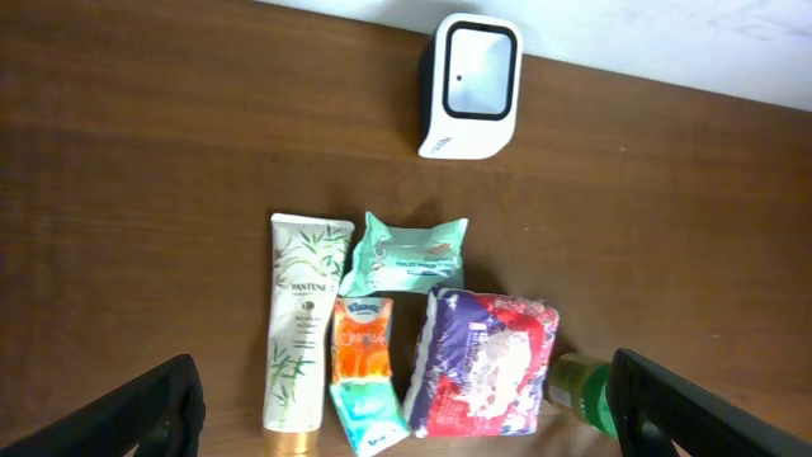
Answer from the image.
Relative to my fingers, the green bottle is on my right.
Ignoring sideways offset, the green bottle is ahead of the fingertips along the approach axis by 23.9 centimetres.
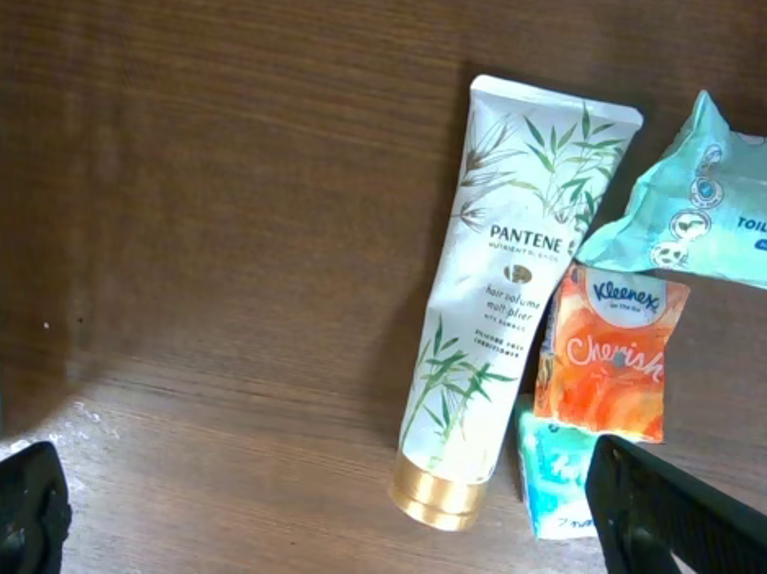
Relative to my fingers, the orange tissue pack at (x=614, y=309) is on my right.
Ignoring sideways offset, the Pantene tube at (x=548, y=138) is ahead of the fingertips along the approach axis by 16.8 centimetres.
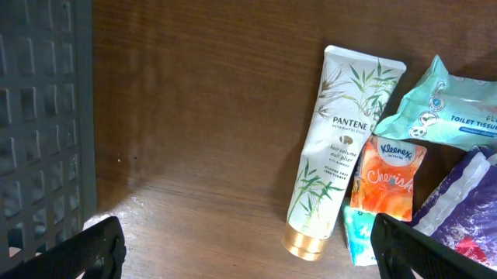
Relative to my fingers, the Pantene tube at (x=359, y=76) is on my right.
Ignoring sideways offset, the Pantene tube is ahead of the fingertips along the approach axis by 16.6 centimetres.
